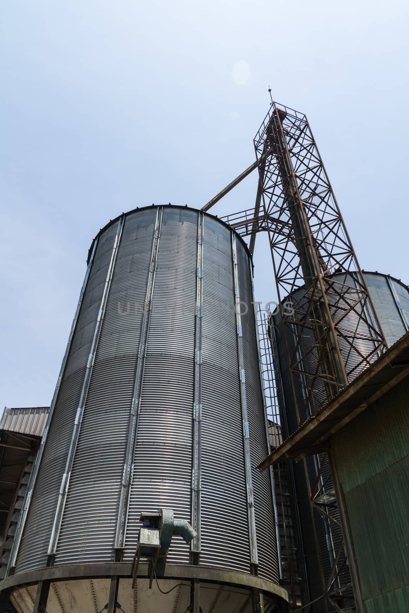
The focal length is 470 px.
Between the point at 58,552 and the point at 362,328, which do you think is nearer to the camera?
the point at 58,552

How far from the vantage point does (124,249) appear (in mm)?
22656

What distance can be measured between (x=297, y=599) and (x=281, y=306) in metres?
13.7

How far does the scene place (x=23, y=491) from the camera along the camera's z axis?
2561 cm

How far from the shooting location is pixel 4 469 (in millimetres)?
27500

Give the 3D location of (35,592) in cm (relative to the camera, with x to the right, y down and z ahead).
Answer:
(-496, 838, 1373)

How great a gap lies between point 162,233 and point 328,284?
9.62 metres

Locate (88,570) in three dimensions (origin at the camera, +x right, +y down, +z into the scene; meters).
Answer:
(-3.12, 7.11, 12.60)

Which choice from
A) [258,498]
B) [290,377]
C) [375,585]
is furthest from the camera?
[290,377]

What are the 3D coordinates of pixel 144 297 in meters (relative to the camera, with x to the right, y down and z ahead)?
(-2.53, -0.36, 19.80)

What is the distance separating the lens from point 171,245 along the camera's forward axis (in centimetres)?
2208

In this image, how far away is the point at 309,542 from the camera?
72.7 feet

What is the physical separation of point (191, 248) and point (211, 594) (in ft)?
46.3

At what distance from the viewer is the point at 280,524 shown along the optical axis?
77.9 ft

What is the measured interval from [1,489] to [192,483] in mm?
18559

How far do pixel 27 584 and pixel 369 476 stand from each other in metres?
10.2

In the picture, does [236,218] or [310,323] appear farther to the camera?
[236,218]

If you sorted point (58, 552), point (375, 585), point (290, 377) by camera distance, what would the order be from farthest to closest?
1. point (290, 377)
2. point (58, 552)
3. point (375, 585)

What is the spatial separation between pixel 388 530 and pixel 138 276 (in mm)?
13923

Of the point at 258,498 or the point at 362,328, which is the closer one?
the point at 258,498

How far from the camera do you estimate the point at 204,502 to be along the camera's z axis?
14.7 m

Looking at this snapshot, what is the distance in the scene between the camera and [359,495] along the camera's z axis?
12.0 metres

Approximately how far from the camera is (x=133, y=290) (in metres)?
20.3
